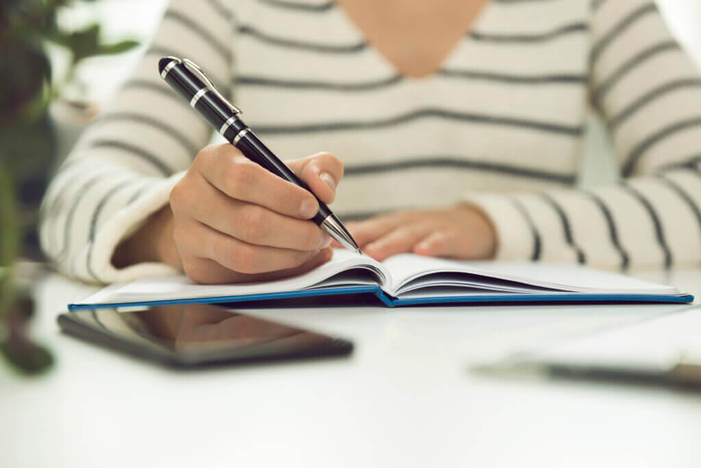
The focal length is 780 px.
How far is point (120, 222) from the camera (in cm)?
43.0
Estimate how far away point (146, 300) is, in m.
0.362
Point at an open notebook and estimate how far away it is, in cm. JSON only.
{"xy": [405, 283], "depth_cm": 37.4}
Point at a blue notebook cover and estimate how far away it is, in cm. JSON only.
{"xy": [417, 301], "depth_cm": 36.9}
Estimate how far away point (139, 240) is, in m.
0.459
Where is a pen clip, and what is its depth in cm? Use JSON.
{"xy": [208, 83], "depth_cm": 38.1}
